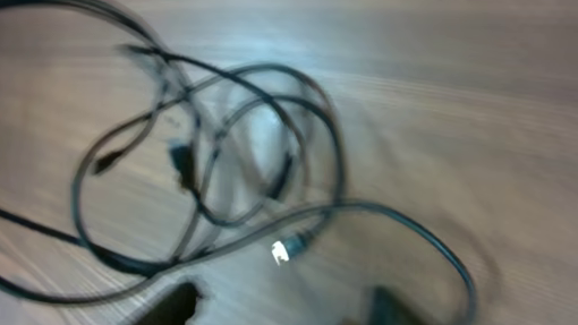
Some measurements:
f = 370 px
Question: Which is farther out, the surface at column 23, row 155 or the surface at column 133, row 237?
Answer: the surface at column 23, row 155

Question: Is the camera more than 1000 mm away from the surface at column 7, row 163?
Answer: no

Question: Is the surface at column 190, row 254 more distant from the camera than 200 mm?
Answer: yes

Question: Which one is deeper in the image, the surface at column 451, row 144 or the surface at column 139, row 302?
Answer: the surface at column 139, row 302

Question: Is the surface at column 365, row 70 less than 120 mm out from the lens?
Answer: no

